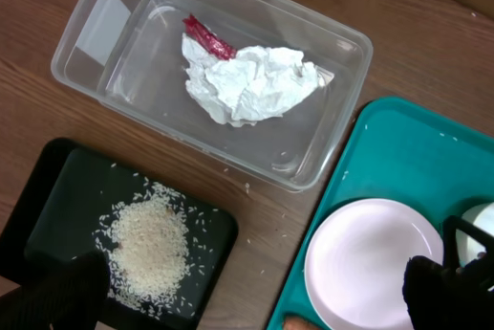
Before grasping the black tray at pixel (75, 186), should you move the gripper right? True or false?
False
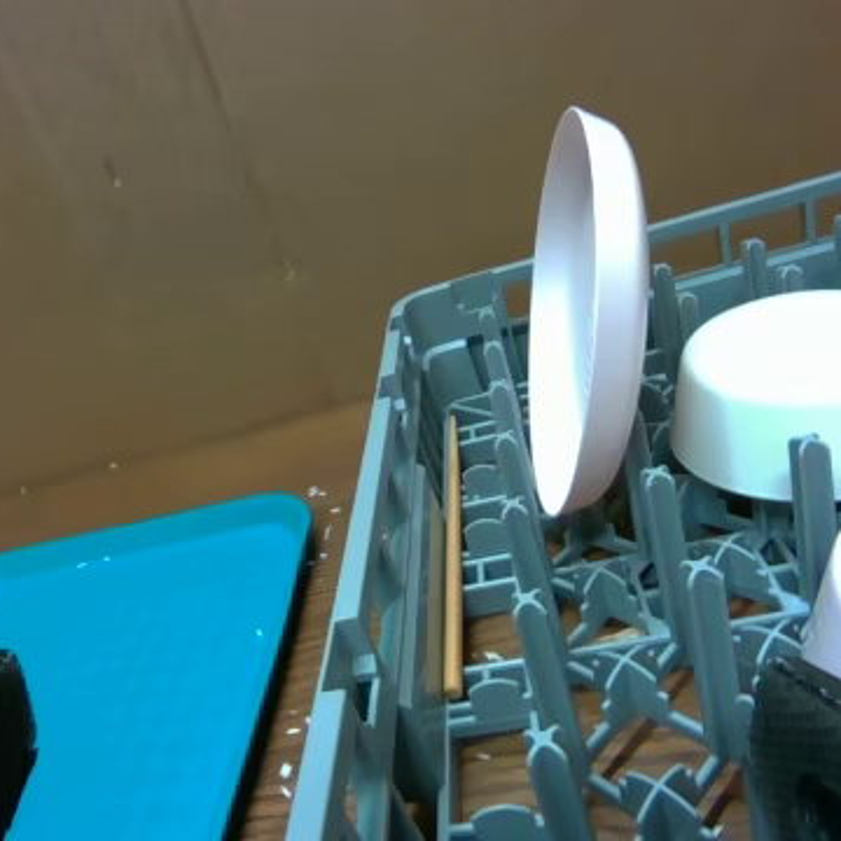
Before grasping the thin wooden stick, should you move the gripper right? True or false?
True
